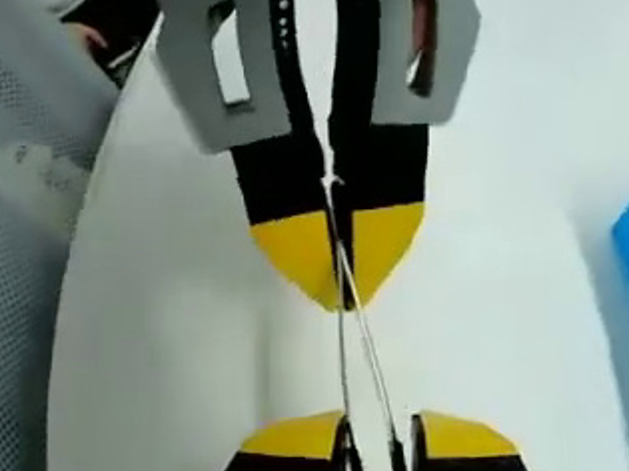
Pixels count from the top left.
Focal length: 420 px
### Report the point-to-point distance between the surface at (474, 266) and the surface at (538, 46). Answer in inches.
Roughly 8.8 inches

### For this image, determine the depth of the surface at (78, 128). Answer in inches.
Roughly 9.4 inches

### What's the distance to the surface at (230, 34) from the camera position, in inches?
Roughly 11.5 inches

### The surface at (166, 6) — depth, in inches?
Roughly 3.0 inches

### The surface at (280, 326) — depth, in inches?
Roughly 7.1 inches

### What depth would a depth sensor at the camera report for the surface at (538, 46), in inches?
Roughly 11.3 inches

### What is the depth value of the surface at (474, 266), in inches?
Roughly 7.6 inches

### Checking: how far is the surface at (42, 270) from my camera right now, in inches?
Roughly 7.8 inches

